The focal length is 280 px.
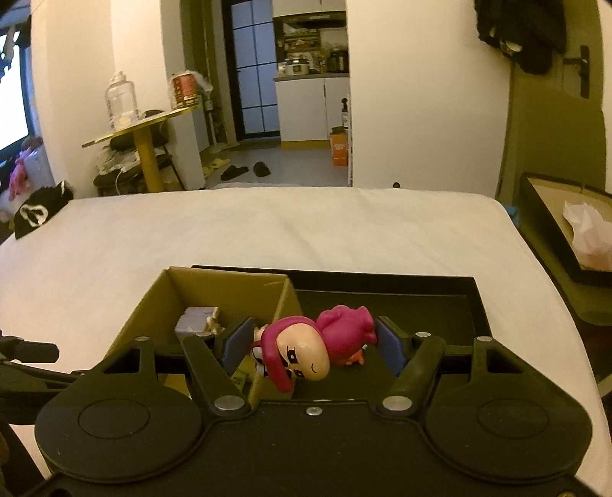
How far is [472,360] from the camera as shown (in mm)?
70

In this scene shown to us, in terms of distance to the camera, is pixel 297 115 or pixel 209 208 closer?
pixel 209 208

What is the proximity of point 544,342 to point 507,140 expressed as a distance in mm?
1504

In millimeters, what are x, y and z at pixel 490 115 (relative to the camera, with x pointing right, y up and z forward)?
(977, 767, 1234)

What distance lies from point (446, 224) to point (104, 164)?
1833mm

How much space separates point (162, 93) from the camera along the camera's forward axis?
4.679 ft

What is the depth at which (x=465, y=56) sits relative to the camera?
1.07m

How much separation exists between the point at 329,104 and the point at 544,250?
96.61 inches

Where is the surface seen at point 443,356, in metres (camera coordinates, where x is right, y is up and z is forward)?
(0.041, -0.034, 0.081)

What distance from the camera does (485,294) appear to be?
14.22 inches

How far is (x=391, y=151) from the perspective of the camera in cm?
150.3

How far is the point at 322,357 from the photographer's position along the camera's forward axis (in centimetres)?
12.2

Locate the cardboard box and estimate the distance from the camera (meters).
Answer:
(225, 283), 0.295 meters

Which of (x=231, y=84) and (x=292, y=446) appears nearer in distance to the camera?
(x=292, y=446)

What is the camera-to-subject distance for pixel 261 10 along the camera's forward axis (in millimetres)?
2285

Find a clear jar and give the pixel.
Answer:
[121, 100]

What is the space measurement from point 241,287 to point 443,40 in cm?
155.0

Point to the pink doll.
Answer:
(306, 344)

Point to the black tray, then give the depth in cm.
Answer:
(439, 302), 35.9 cm

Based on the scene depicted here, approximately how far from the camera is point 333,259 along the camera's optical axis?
1.532 feet

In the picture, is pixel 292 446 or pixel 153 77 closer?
pixel 292 446
